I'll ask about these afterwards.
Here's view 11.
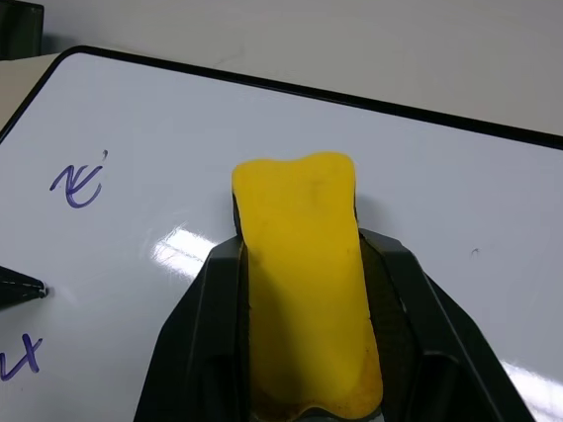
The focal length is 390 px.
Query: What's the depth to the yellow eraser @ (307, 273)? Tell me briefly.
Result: Estimated at 3.7 inches.
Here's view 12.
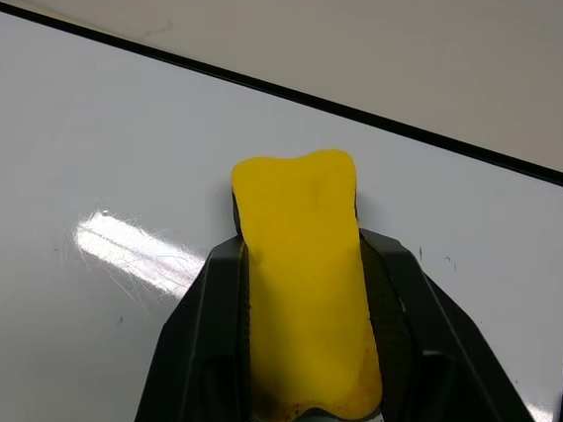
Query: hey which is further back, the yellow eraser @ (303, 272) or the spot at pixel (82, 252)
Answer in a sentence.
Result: The spot at pixel (82, 252) lies farther out.
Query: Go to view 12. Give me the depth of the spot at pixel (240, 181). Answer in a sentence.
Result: The spot at pixel (240, 181) sits about 4.1 inches away.
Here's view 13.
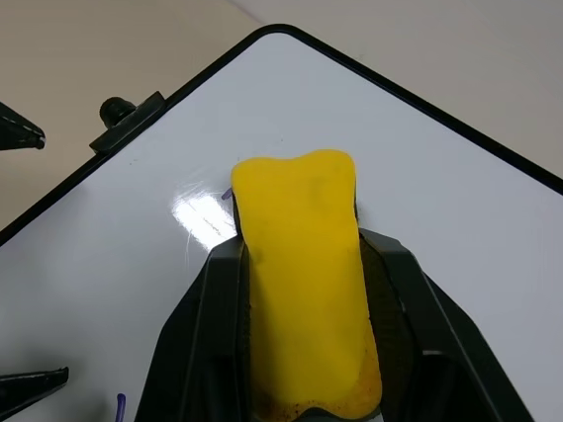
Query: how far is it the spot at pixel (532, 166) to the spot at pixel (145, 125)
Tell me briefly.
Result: Straight line: 5.1 inches.
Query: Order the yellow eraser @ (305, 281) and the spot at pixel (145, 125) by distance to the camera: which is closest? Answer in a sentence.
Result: The yellow eraser @ (305, 281) is in front.
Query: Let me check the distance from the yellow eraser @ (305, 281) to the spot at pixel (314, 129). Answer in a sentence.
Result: It's about 2.5 inches.
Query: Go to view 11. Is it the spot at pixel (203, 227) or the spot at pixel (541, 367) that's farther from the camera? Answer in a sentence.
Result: The spot at pixel (203, 227) lies farther out.
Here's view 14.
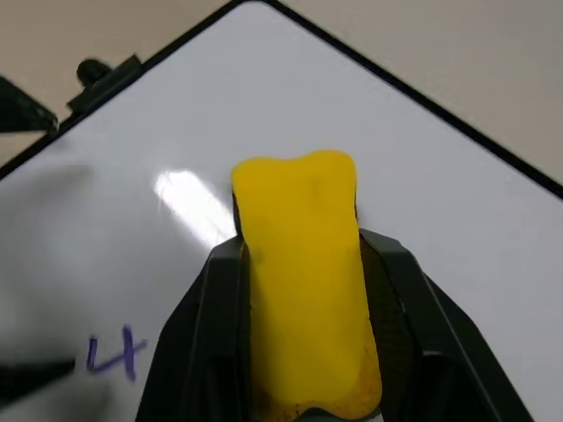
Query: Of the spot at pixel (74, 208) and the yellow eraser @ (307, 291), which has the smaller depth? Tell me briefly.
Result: the yellow eraser @ (307, 291)
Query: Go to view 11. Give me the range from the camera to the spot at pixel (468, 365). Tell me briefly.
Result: 2.4 inches or so.
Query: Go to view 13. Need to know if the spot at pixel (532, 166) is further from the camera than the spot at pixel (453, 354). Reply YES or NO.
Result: YES
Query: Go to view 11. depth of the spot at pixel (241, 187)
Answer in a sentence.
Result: It's 4.1 inches away.
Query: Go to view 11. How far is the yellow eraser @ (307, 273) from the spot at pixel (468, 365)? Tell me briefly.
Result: Around 1.6 inches.
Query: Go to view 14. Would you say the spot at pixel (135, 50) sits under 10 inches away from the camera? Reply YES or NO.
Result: YES
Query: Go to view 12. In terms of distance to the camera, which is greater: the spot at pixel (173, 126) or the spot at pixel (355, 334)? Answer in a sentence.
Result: The more distant is the spot at pixel (173, 126).
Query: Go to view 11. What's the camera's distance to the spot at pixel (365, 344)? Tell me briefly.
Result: 3.4 inches or so.
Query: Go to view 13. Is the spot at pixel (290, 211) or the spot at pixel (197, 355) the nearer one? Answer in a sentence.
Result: The spot at pixel (197, 355) is nearer.
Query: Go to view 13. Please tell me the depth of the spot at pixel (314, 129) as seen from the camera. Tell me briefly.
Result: Close to 5.4 inches.
